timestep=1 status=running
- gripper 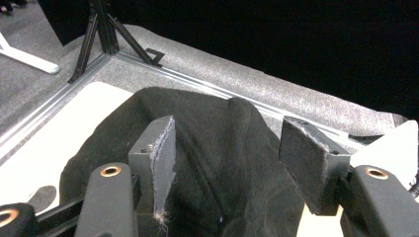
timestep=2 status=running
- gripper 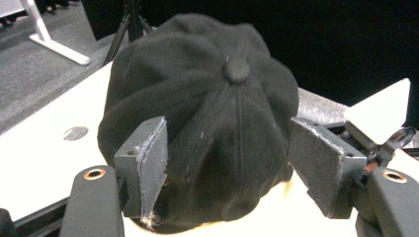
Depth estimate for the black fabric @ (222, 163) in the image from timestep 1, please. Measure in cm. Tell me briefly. It's roughly 14.0 cm from the lens.
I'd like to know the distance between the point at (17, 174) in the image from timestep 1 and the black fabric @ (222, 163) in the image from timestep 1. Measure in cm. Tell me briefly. Best guess: 39.0 cm.
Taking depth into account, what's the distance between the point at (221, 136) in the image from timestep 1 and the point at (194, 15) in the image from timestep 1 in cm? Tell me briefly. Around 117.9 cm, point to point.
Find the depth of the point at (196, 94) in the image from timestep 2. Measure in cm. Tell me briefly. 15.1 cm or so.
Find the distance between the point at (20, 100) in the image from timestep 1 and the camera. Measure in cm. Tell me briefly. Its depth is about 118.6 cm.
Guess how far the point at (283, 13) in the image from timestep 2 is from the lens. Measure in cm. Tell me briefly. Close to 108.7 cm.
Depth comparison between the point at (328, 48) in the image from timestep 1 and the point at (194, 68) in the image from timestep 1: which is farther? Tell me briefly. That's the point at (194, 68) in the image from timestep 1.
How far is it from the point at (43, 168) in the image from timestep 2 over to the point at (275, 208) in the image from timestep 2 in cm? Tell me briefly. Roughly 38.5 cm in a straight line.
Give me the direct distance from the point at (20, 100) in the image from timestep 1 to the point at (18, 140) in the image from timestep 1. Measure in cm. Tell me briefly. Estimated: 27.7 cm.
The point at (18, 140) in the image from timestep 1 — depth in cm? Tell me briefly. Estimated at 104.9 cm.
